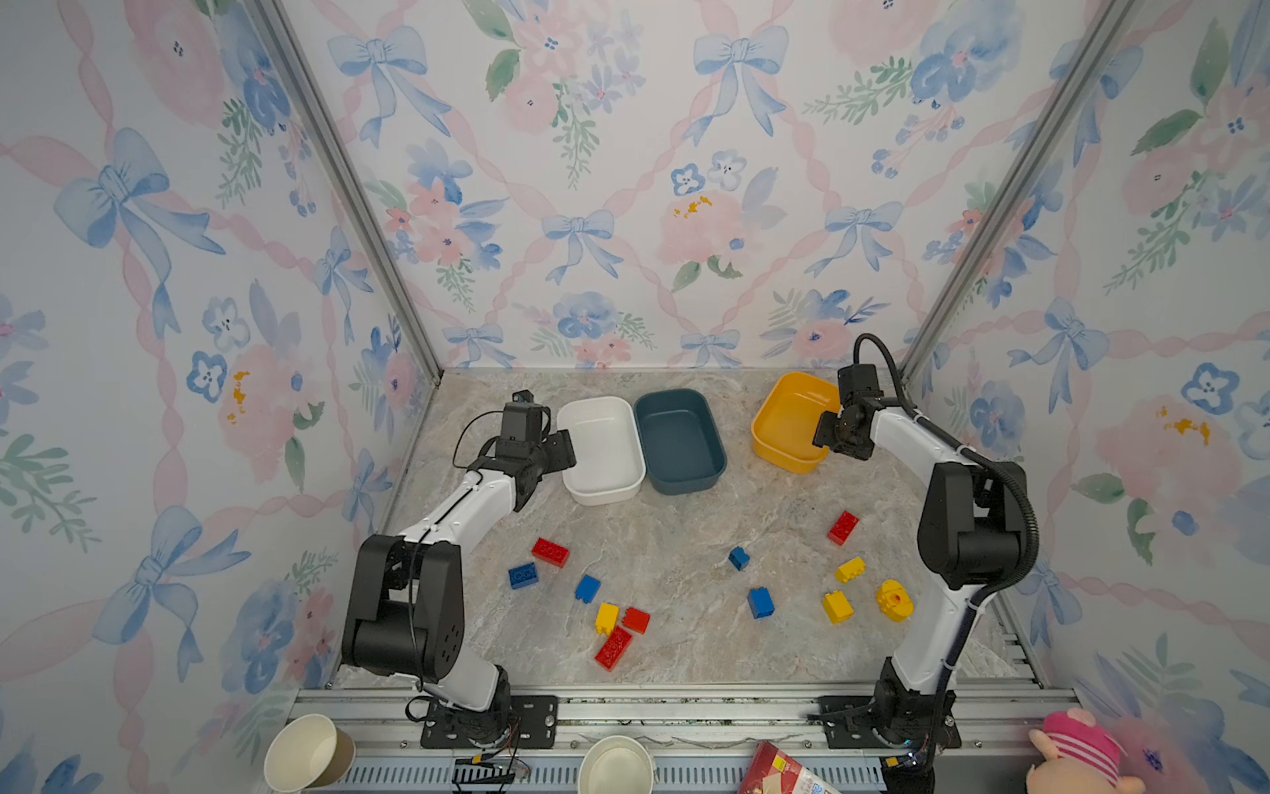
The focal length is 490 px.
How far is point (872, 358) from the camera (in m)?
1.248
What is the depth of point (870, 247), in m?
1.011
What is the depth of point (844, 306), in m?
1.128
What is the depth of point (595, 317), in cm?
115.2
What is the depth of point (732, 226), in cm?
98.1
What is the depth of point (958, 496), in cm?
54.0
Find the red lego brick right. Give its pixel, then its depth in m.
(842, 530), 0.943 m
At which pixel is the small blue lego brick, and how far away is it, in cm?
(739, 559), 89.6 cm
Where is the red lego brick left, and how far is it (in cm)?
(550, 551), 91.1 cm
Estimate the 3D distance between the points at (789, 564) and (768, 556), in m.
0.040
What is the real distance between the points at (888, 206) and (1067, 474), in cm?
56.2
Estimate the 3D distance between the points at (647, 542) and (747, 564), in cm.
19.1
